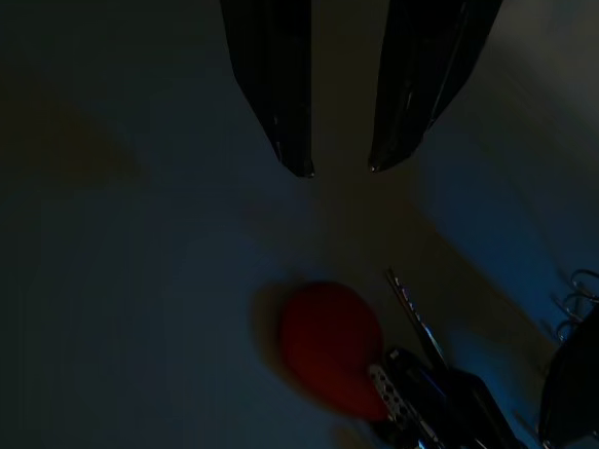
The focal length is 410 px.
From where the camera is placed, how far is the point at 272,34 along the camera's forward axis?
0.064m

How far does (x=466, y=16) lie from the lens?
0.204ft

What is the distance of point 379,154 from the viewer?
0.095 meters

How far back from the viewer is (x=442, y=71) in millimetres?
69
